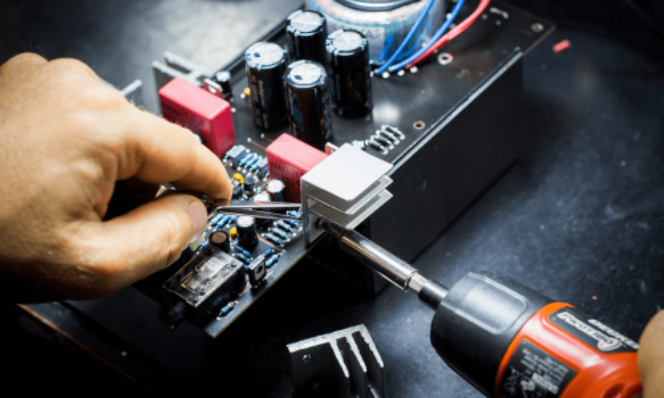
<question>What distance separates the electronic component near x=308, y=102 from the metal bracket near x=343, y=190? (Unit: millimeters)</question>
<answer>58</answer>
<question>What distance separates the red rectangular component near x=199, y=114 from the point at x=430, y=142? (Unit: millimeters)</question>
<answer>102</answer>
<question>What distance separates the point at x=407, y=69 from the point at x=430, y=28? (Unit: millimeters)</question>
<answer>22</answer>
